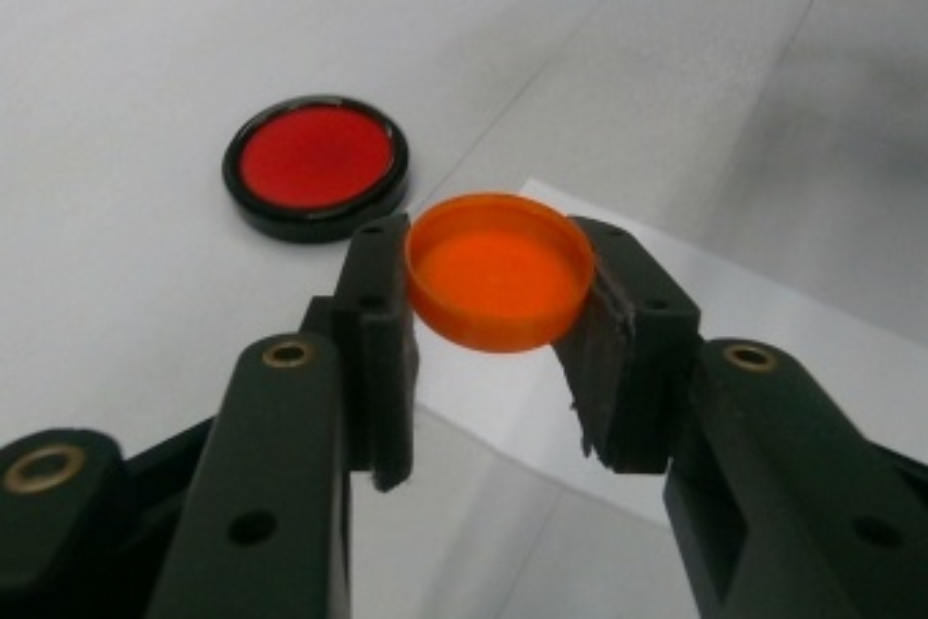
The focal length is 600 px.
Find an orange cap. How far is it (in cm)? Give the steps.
Position in the image: (499, 261)
Edge pixels: (409, 273), (592, 273)
Size in pixels = 592 - 409 = 183 px
Real size: about 2.5 cm
Distance from the camera = focal length * real size / size in pixels = 600 * 2.5 / 183 = 8.2 cm
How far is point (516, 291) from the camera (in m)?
0.076
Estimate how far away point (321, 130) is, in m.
0.230
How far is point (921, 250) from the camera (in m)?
0.215
